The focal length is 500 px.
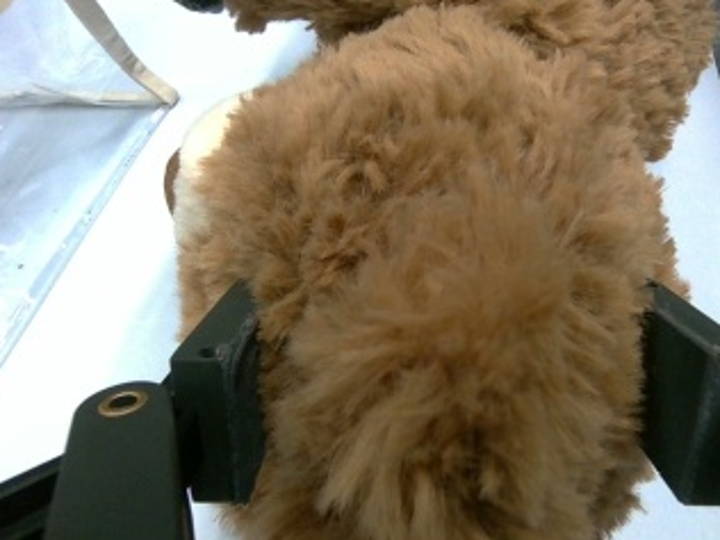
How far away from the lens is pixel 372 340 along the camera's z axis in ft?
0.23

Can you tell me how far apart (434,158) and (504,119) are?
1.4 cm

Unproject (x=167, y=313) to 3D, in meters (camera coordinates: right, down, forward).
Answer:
(-0.082, 0.019, 0.218)

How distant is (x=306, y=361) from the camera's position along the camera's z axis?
73mm

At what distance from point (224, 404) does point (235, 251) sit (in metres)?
0.03

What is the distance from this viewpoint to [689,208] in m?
0.19

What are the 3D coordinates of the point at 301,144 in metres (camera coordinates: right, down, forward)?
(-0.009, -0.020, 0.080)

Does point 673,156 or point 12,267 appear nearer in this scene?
point 673,156

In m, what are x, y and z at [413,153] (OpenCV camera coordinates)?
(0.008, -0.018, 0.076)

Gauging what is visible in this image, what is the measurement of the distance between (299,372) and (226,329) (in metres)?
0.01

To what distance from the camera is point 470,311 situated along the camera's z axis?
0.224ft

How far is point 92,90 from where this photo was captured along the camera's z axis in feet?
1.04

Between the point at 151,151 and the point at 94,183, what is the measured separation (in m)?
0.03

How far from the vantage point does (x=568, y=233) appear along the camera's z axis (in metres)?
0.07

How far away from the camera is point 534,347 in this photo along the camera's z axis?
0.225 ft

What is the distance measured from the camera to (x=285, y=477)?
0.07 m

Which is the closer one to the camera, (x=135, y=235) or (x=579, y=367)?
(x=579, y=367)

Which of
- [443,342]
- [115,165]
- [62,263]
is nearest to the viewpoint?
[443,342]

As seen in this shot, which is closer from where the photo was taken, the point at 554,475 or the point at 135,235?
the point at 554,475

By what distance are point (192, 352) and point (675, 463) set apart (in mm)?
73

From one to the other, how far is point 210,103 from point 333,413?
265 millimetres

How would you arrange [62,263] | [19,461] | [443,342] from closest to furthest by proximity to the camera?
[443,342] → [19,461] → [62,263]

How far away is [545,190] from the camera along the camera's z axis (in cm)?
7.5
